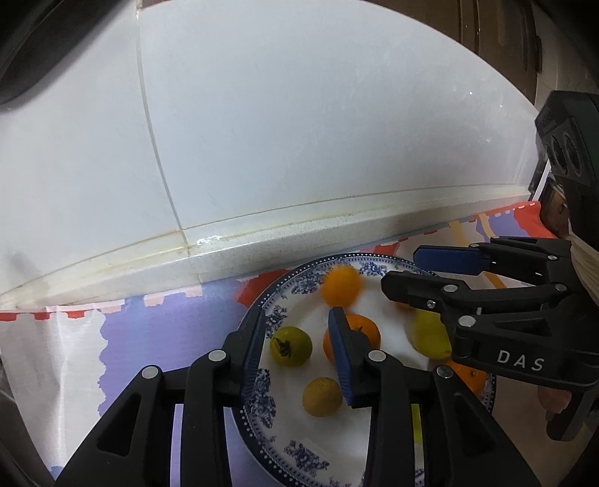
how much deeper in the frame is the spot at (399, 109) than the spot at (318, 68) ~0.037 metres
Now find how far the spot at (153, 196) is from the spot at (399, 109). ~0.219 metres
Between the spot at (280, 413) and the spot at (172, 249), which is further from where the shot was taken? The spot at (172, 249)
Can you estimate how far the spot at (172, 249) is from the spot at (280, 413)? ~0.160 metres
